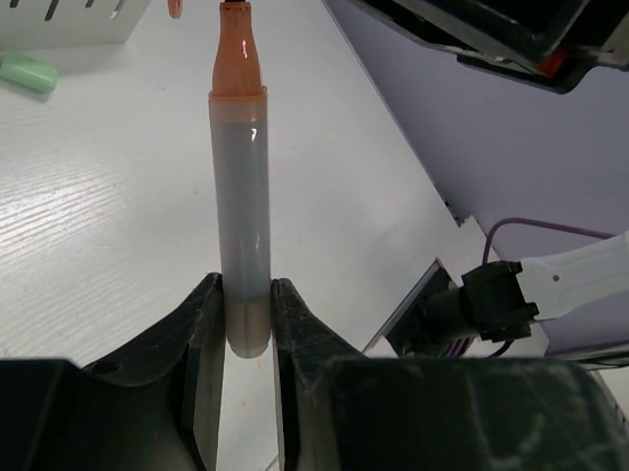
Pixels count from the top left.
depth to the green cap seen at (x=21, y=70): 34 cm
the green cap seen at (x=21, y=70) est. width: 2 cm
